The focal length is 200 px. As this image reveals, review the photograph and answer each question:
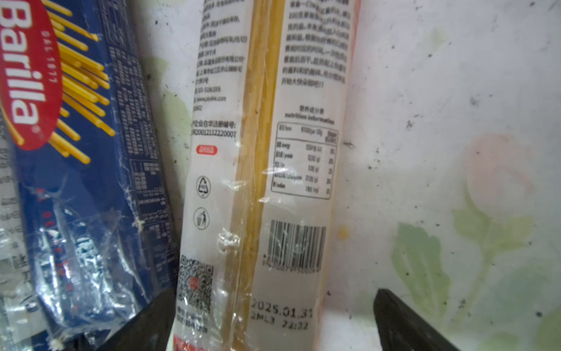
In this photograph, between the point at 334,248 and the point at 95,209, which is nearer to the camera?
the point at 95,209

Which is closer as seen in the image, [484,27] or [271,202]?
[271,202]

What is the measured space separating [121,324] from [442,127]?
19.5cm

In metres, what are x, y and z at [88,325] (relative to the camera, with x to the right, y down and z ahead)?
(-0.094, 0.068, 0.094)

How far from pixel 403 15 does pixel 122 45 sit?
0.160 meters

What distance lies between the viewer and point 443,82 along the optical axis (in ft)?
0.390

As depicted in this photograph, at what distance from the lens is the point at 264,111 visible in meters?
0.096

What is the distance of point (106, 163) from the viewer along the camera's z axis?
0.100m

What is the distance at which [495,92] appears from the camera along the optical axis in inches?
4.57

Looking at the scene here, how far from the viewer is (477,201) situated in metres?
0.115

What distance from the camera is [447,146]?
117mm

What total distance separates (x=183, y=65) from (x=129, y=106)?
44 mm

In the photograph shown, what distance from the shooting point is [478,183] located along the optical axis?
11.5 centimetres

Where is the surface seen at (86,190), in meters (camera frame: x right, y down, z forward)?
(-0.093, 0.007, 0.095)

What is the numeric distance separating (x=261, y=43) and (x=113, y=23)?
0.088 m

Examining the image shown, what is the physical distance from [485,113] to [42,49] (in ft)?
0.755

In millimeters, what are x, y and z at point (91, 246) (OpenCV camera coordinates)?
(-90, 31, 93)

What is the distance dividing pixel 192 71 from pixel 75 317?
14.0cm

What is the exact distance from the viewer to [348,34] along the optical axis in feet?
0.319

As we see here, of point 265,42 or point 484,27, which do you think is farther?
point 484,27

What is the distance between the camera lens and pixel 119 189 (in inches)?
3.94
